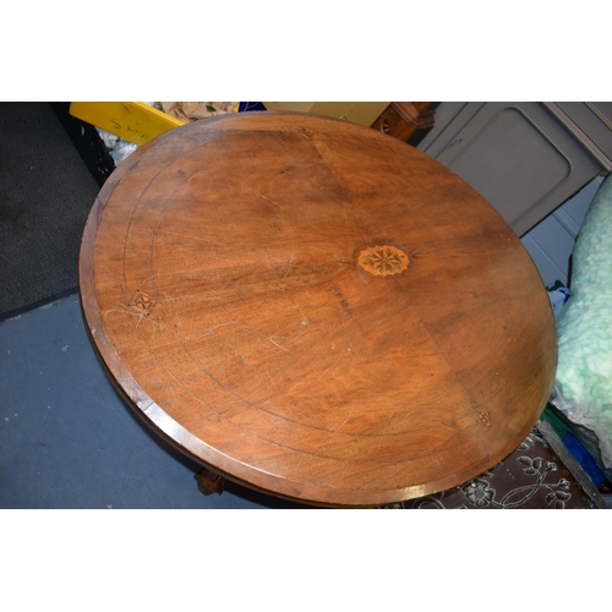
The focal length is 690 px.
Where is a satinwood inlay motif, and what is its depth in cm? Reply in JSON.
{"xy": [383, 260], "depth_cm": 174.9}
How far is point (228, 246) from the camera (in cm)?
161.6
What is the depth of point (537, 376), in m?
1.699
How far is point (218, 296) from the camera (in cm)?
154.4
